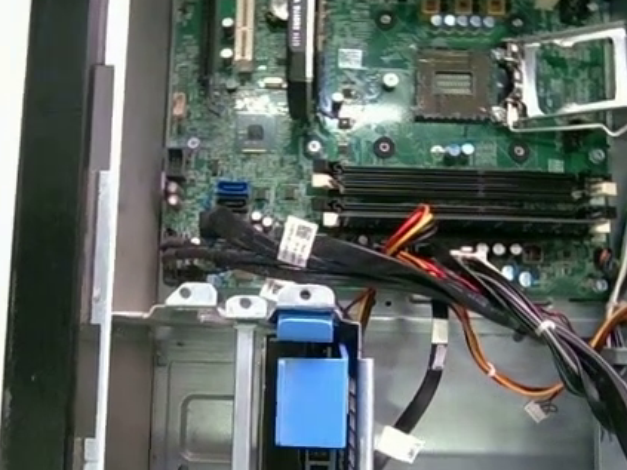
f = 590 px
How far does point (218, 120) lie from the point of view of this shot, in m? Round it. 0.33 m
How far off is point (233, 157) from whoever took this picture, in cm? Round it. 33 cm
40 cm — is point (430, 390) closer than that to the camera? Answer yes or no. yes
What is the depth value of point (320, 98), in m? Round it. 0.33 m
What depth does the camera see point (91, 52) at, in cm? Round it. 17 cm
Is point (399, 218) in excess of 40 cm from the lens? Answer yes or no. no
